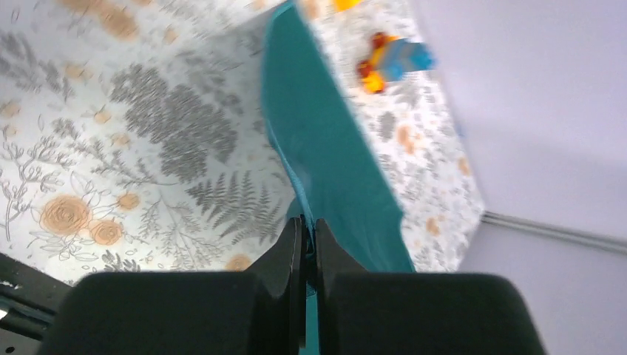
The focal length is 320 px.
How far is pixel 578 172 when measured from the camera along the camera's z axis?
0.716m

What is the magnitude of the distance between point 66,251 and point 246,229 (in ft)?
0.672

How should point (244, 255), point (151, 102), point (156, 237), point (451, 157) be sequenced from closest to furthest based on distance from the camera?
1. point (151, 102)
2. point (156, 237)
3. point (244, 255)
4. point (451, 157)

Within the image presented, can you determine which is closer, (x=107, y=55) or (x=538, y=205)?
(x=107, y=55)

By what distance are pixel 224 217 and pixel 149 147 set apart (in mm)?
130

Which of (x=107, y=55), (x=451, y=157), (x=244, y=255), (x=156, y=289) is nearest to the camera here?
(x=156, y=289)

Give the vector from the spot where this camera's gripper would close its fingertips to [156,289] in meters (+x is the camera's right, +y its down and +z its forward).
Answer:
(-0.014, -0.007, -0.116)

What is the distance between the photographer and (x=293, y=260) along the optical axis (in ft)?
0.296

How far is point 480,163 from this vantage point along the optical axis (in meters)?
0.876

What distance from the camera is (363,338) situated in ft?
0.097

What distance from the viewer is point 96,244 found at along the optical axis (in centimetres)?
33.7

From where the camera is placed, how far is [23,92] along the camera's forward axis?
0.933ft

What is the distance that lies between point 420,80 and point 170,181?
551mm

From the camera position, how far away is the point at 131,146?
0.345 metres

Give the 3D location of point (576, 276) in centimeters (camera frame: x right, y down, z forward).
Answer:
(68.3, 25.1, 82.1)

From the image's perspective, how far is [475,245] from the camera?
1017mm

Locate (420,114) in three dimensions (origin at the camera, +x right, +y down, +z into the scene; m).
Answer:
(0.233, -0.147, 0.702)

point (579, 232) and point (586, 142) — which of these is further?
point (579, 232)

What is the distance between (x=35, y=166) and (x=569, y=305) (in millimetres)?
1081

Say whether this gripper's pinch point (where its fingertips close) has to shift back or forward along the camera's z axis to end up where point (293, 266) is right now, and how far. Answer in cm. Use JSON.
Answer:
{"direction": "back", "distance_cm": 6.3}

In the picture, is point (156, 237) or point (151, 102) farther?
point (156, 237)

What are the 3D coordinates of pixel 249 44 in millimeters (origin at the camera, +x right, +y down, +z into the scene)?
(-87, -181, 419)

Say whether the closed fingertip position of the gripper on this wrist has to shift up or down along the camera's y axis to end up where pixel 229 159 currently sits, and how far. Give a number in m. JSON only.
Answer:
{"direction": "up", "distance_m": 0.047}

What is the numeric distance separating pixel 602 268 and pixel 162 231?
102.2 centimetres

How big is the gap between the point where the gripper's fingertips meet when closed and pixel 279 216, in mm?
347

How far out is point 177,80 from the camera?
1.203ft

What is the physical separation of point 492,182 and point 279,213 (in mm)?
707
